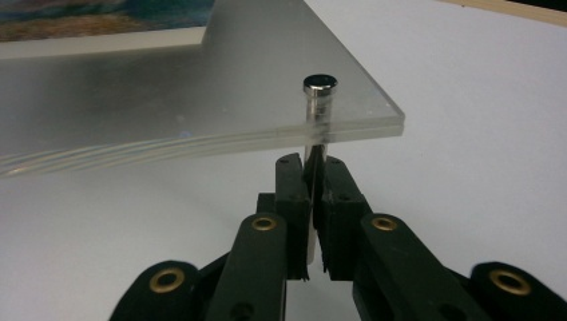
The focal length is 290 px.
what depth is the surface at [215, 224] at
about 13.5 centimetres
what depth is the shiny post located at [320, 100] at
about 7.3 centimetres
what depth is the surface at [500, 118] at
about 17.2 centimetres
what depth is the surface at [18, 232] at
about 13.5 centimetres
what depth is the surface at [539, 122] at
about 16.9 centimetres
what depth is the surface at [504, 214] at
about 13.4 centimetres
